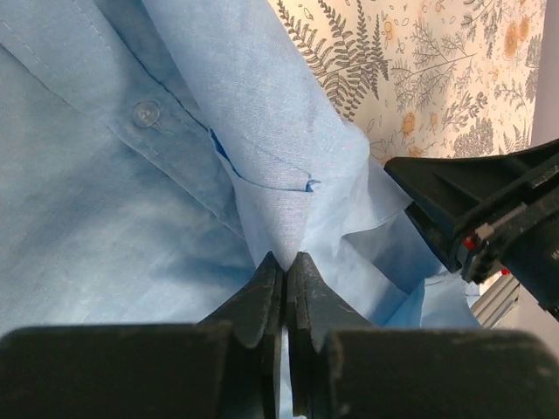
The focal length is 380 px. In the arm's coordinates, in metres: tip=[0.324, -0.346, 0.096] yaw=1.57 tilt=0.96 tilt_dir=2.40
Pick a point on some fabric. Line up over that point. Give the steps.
Fabric: at (146, 154)
Where the gripper would land: (203, 228)
Error right in the picture ≈ -0.029 m
Error up in the picture ≈ 0.040 m
Picture right, in the arm's axes = (cos(yaw), sin(yaw)) = (cos(1.57), sin(1.57)) = (0.001, 1.000)
Picture up, in the arm's axes = (-sin(yaw), cos(yaw)) = (-1.000, 0.001)
Move = error right × picture right + error up × picture up = -0.029 × (0.001, 1.000) + 0.040 × (-1.000, 0.001) = (-0.040, -0.029) m
Target = tip + move = (0.324, -0.346) + (-0.040, -0.029) = (0.284, -0.375) m
Length of the move = √((-0.040)² + (-0.029)²) = 0.049 m
Already lined up (within 0.02 m)? 0.049 ≥ 0.02, so no
